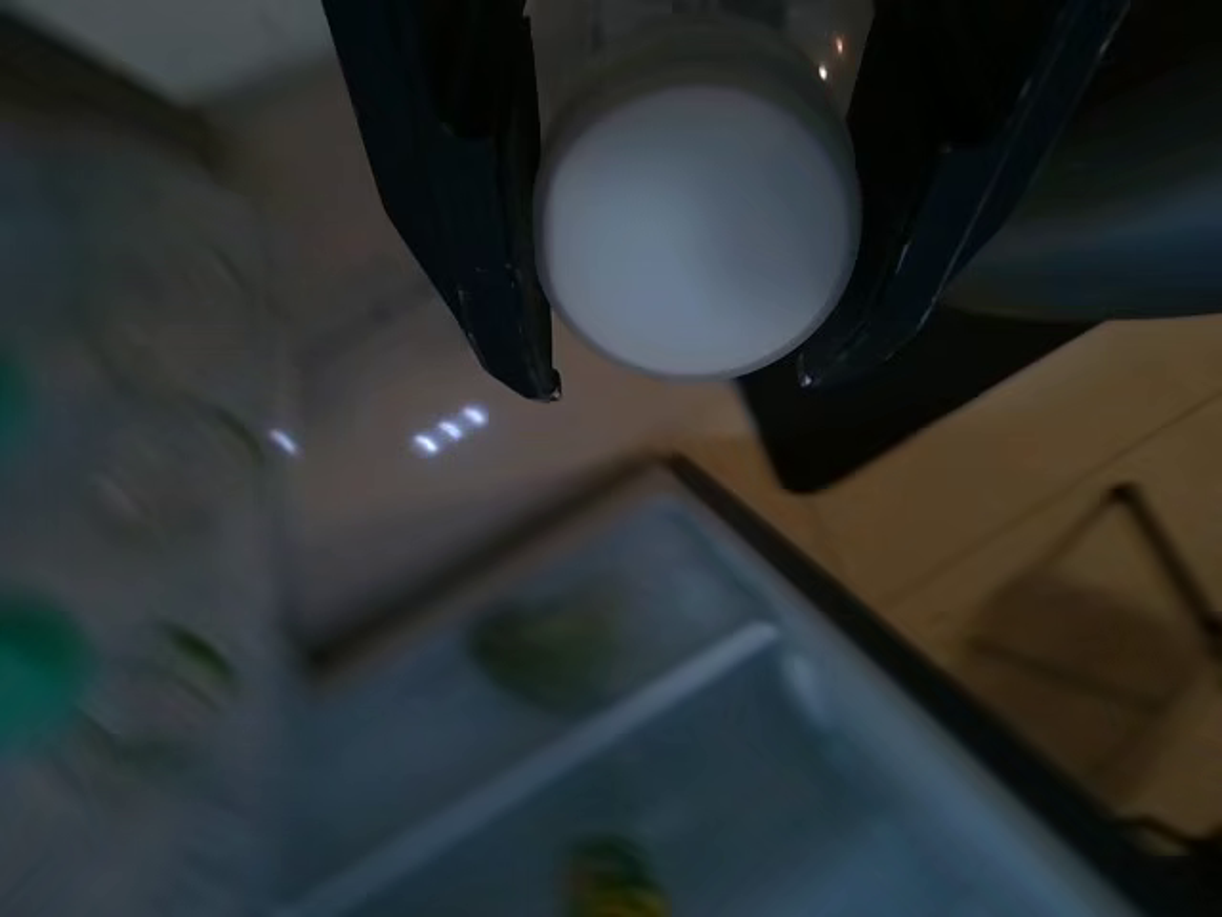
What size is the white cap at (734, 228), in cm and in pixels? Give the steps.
Physical size ≈ 3.2 cm
Edge pixels: (537, 228), (858, 228)
Size in pixels = 858 - 537 = 321 px
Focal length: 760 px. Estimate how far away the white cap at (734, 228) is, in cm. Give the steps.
Distance from the camera = focal length · physical size / size in pixels = 760 · 3.2 / 321 = 7.6 cm
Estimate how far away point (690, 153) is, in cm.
7.2
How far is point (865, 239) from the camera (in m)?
0.083
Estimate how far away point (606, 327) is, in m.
0.084
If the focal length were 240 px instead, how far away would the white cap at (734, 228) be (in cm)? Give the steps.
Distance from the camera = focal length · physical size / size in pixels = 240 · 3.2 / 321 = 2.4 cm
